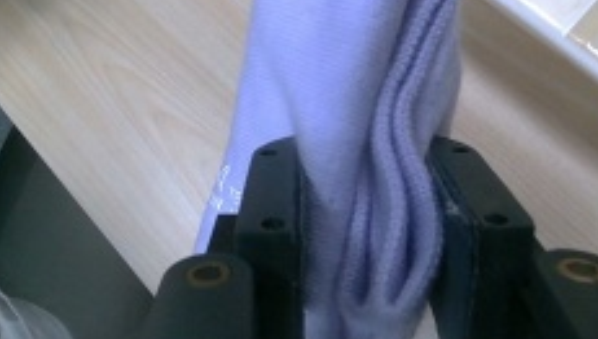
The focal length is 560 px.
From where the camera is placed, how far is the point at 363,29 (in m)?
0.086

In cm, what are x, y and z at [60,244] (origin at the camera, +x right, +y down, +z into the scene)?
(-18.3, 5.7, 43.8)

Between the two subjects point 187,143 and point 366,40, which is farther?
point 187,143

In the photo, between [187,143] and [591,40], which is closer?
[591,40]

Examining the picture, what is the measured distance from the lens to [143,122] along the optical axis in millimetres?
284

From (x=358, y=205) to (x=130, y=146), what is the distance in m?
0.218

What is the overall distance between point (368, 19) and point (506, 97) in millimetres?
133

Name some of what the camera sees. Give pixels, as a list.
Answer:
- folded lilac knit cloth [371, 99]

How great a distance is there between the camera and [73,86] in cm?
30.6

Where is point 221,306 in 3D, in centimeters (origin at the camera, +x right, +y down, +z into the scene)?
(-0.9, 1.5, 6.4)

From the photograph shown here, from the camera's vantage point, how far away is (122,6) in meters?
0.288

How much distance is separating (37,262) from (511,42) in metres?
0.395

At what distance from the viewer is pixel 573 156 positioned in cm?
19.2

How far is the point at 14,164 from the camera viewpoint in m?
0.528

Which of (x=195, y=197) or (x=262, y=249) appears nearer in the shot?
(x=262, y=249)

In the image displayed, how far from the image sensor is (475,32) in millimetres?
206

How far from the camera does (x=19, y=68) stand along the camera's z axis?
326 mm

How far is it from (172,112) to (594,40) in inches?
7.29
